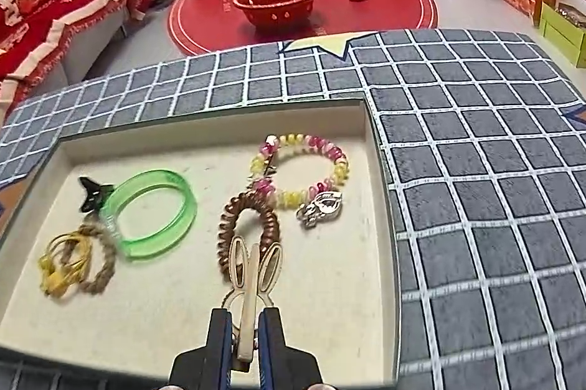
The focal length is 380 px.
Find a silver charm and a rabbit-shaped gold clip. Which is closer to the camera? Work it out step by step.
Silver charm: at (326, 206), depth ≈ 25.3 cm
Rabbit-shaped gold clip: at (253, 278), depth ≈ 14.3 cm
Depths: 14.3 < 25.3
Closer to the camera: rabbit-shaped gold clip
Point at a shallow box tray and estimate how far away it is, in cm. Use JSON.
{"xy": [336, 295], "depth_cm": 21.8}
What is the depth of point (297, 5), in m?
0.643
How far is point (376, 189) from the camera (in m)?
0.246
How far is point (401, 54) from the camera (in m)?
0.364
